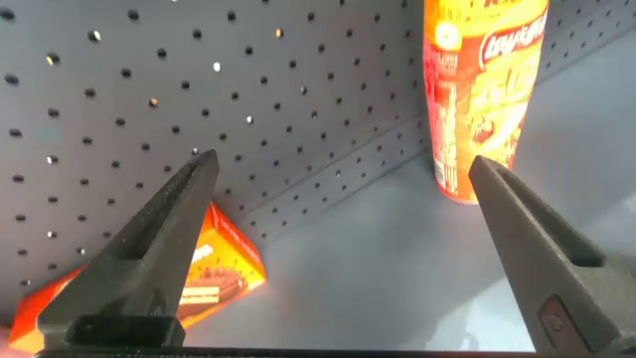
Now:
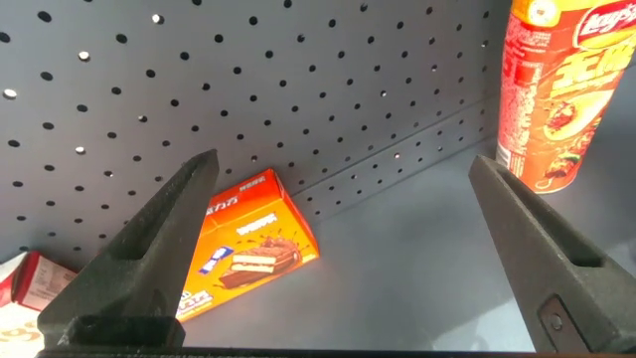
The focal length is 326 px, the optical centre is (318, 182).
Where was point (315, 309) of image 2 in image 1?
[262, 337]
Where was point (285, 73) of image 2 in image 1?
[206, 102]
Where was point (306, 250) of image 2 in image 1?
[251, 276]
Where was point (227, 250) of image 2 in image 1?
hidden
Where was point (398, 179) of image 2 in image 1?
[344, 196]
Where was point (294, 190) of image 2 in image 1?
[235, 216]
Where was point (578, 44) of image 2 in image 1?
[484, 65]
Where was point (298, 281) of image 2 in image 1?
[246, 309]
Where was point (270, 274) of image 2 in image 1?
[215, 304]
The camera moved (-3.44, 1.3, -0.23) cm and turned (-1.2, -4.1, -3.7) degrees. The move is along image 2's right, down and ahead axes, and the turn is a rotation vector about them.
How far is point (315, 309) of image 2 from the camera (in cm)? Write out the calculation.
In image 1: (262, 337)
Lens distortion: small
Corrected for the turn = (262, 337) rotated by (1.2, 4.1, 3.7) degrees = (277, 324)
Disparity in x = 277 - 315 = -38 px
Pixels from centre = 277 - 318 = -41 px
Depth = (focal length · move right - pixels from centre · move ahead) / disparity = (326 · (-3.44) - (-41) · (-0.23)) / (-38) = (-1121.44 - 9.43) / (-38) = -1130.87 / (-38) = 29.8 cm
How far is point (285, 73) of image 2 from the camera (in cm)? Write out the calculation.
In image 1: (206, 102)
Lens distortion: small
Corrected for the turn = (206, 102) rotated by (1.2, 4.1, 3.7) degrees = (236, 90)
Disparity in x = 236 - 285 = -49 px
Pixels from centre = 236 - 318 = -82 px
Depth = (focal length · move right - pixels from centre · move ahead) / disparity = (326 · (-3.44) - (-82) · (-0.23)) / (-49) = (-1121.44 - 18.86) / (-49) = -1140.3 / (-49) = 23.3 cm
